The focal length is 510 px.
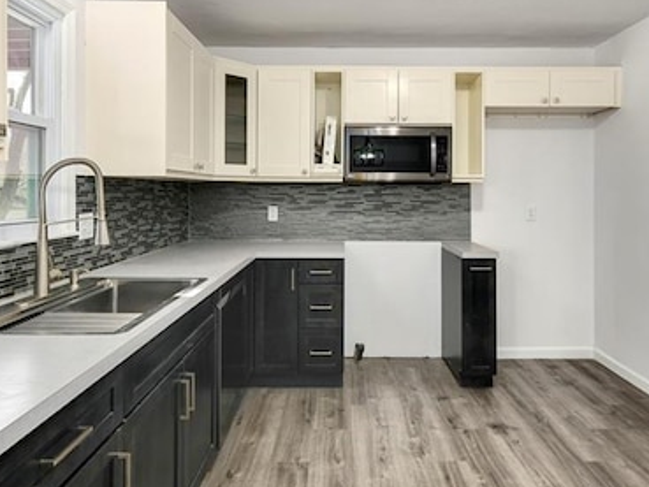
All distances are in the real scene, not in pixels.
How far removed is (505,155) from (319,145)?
147 centimetres

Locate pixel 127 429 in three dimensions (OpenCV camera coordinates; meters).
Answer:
(-0.50, 0.47, 1.36)

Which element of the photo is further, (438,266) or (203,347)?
(438,266)

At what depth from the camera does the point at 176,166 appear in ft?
8.21

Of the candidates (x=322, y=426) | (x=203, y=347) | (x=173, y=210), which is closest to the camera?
(x=203, y=347)

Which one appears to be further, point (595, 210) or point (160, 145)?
point (595, 210)

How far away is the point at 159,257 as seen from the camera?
2977 millimetres

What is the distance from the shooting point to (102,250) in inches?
100

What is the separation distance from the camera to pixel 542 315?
396 cm

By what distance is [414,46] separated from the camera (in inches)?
150

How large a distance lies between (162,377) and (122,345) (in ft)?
1.20

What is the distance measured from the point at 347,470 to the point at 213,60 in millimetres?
2449

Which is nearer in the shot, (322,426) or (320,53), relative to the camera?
(322,426)

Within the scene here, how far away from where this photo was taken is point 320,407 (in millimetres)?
3070

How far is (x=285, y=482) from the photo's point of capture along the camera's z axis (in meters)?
2.29

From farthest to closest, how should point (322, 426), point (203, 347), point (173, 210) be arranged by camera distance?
point (173, 210) > point (322, 426) > point (203, 347)

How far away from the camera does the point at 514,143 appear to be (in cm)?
389

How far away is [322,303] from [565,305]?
1.99 m

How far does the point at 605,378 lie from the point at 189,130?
316cm

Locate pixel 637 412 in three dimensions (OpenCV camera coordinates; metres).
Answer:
(1.81, 0.97, 2.98)

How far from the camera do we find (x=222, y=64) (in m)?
3.27

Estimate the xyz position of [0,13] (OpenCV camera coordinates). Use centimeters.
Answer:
(-76, -54, 120)

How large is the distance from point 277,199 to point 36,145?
200cm
